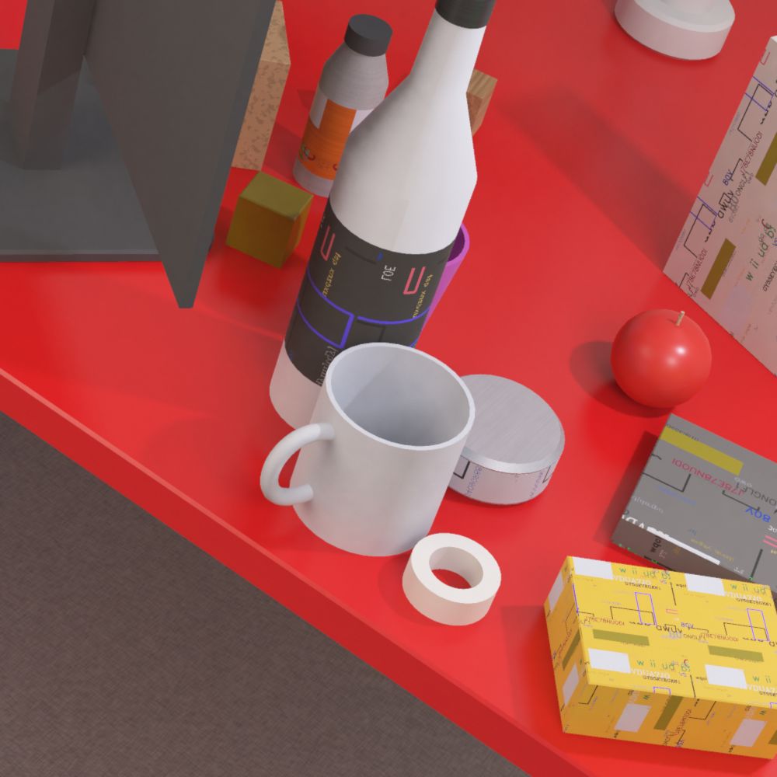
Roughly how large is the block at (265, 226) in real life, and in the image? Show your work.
True span: about 5.2 cm
Edges: (252, 256), (285, 183)
Span in the image = sqrt((285 - 252)^2 + (256 - 183)^2) = 80 px
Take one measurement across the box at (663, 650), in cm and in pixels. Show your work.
True span: about 10.0 cm
Edges: (652, 742), (673, 572)
Span in the image = sqrt((673 - 652)^2 + (742 - 572)^2) = 171 px
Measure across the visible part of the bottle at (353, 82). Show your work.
True span: about 13.1 cm
Edges: (318, 195), (374, 16)
Span in the image = sqrt((374 - 318)^2 + (195 - 16)^2) = 188 px
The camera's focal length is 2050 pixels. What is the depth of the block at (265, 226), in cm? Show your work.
Distance = focal length * true span / span in the image = 2050 * 5.2 / 80 = 133.2 cm
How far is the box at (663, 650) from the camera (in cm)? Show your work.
Distance = focal length * true span / span in the image = 2050 * 10.0 / 171 = 119.9 cm
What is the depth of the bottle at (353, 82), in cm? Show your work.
Distance = focal length * true span / span in the image = 2050 * 13.1 / 188 = 142.8 cm
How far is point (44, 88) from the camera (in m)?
1.287
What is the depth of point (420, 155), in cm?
110.2
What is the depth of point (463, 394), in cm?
116.3
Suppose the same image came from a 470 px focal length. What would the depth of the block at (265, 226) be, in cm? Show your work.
Distance = focal length * true span / span in the image = 470 * 5.2 / 80 = 30.6 cm
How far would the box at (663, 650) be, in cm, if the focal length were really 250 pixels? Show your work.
Distance = focal length * true span / span in the image = 250 * 10.0 / 171 = 14.6 cm
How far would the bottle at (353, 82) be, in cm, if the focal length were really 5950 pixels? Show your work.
Distance = focal length * true span / span in the image = 5950 * 13.1 / 188 = 414.6 cm
